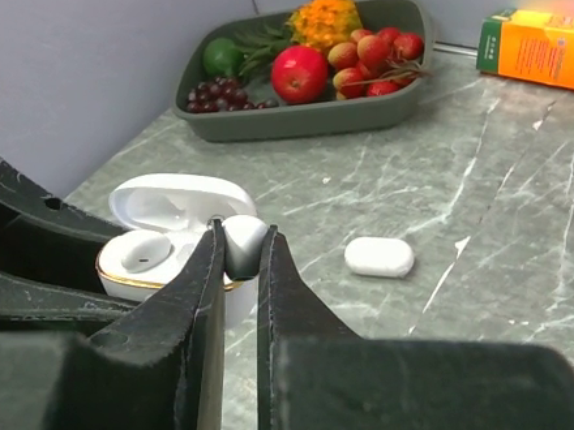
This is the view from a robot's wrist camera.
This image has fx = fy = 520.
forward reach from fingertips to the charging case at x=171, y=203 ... 2.7 cm
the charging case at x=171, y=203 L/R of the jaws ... left
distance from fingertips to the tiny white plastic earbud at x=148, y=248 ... 4.1 cm
